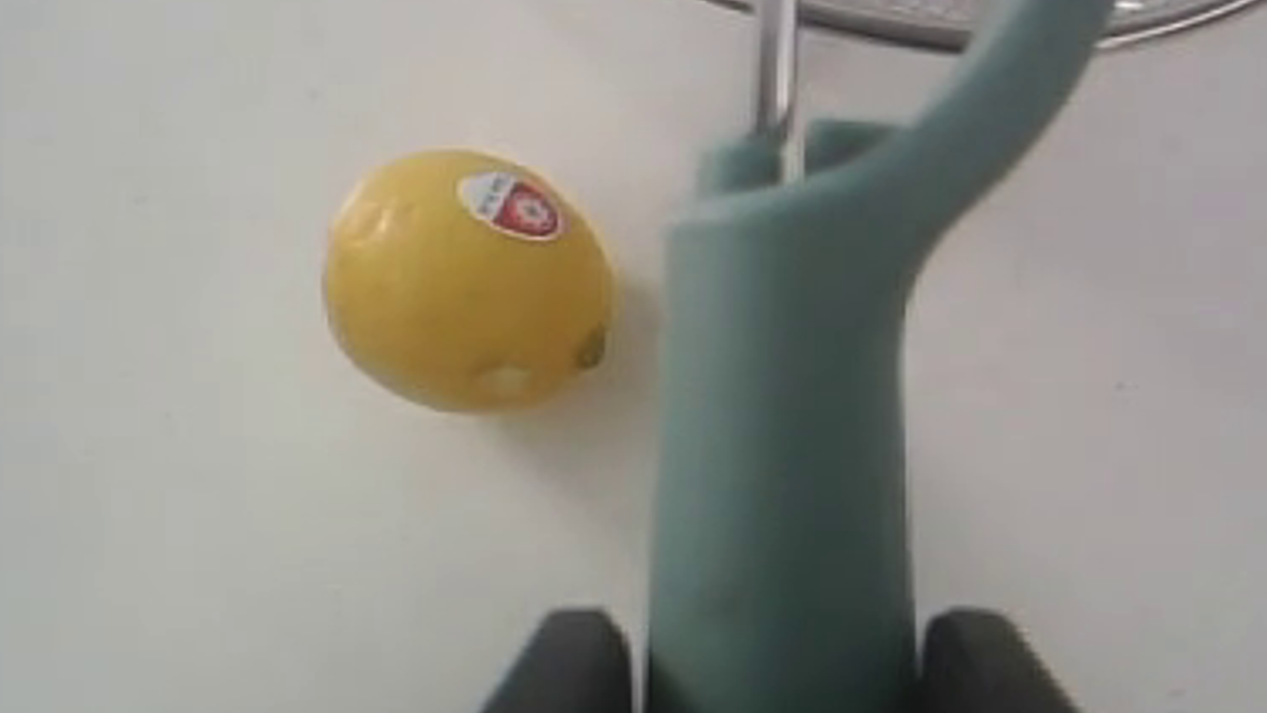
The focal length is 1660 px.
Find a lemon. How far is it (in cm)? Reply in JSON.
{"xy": [471, 295], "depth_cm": 33.5}
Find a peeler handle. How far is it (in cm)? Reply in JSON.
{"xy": [815, 576], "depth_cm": 11.1}
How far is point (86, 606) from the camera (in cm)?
39.4
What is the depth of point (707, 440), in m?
0.114
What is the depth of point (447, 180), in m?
0.342
